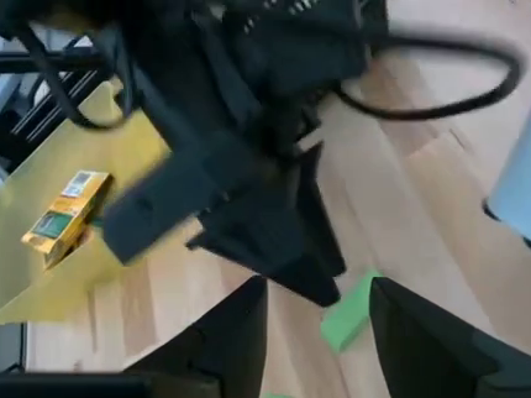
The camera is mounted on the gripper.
distance left right from fingers to the green eraser seen at (346, 319)?
(A) 3.2 centimeters right
(B) 3.2 centimeters left
A
In the wrist image, what vertical offset does the green eraser seen at (346, 319) have from the end effector's pointing axis?
(A) 9.7 centimeters down
(B) 9.7 centimeters up
A
